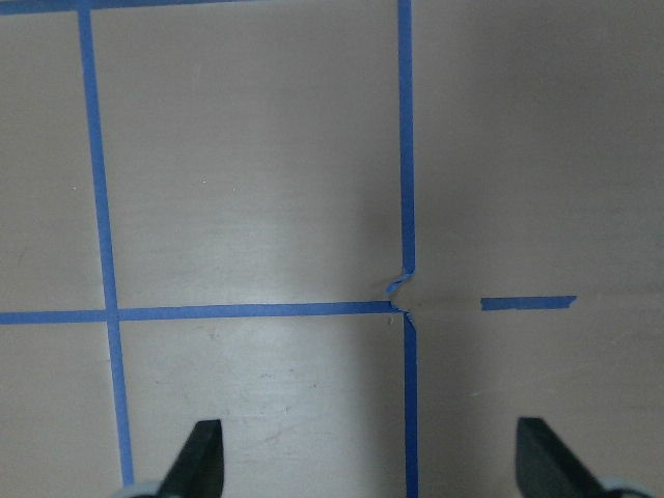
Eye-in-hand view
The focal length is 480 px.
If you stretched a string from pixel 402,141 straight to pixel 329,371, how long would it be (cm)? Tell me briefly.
Straight-line distance, pixel 402,141 to pixel 329,371: 19.3 centimetres.
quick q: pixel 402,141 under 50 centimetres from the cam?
yep
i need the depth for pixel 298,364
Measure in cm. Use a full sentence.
Pixel 298,364 lies at roughly 39.3 centimetres from the camera.
